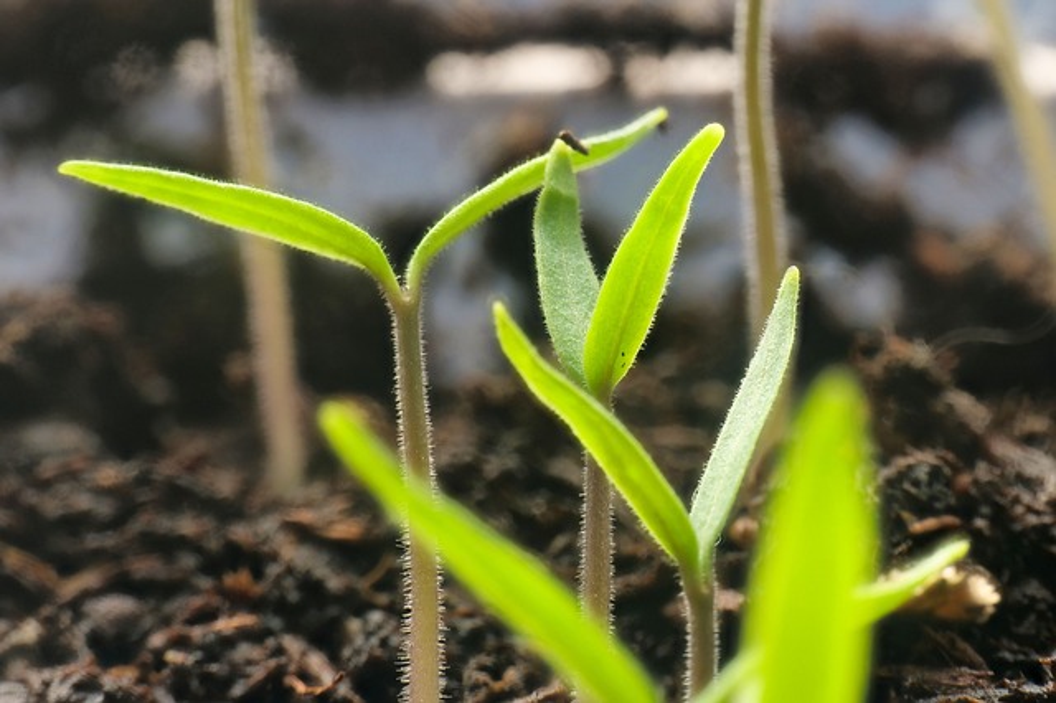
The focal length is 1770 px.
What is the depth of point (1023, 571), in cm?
15.6
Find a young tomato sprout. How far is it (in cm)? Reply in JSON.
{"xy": [608, 307], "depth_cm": 12.4}
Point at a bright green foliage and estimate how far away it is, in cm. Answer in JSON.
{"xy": [327, 223], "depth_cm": 12.9}
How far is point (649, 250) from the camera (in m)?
0.12
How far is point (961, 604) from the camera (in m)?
0.15
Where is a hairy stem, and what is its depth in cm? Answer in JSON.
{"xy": [596, 543], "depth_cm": 13.3}
